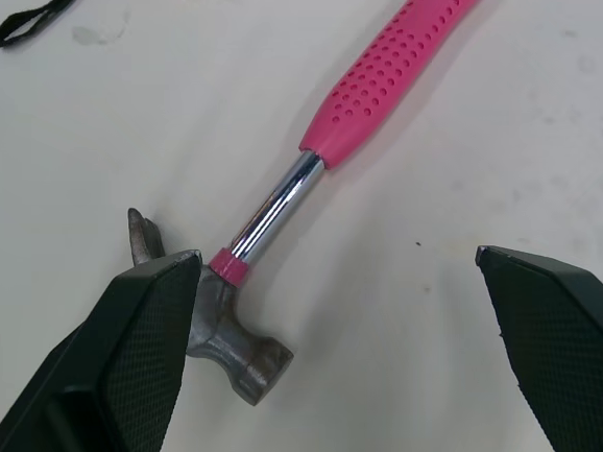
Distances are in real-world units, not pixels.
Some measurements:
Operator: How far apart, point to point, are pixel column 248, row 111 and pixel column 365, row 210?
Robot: ~6.1 centimetres
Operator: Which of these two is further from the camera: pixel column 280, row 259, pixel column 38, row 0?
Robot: pixel column 38, row 0
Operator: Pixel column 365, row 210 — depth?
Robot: ~14.5 centimetres
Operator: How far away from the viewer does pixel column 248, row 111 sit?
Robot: ~16.1 centimetres
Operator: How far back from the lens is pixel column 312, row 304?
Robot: ~13.9 centimetres
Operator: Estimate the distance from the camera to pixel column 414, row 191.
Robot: ~14.5 centimetres
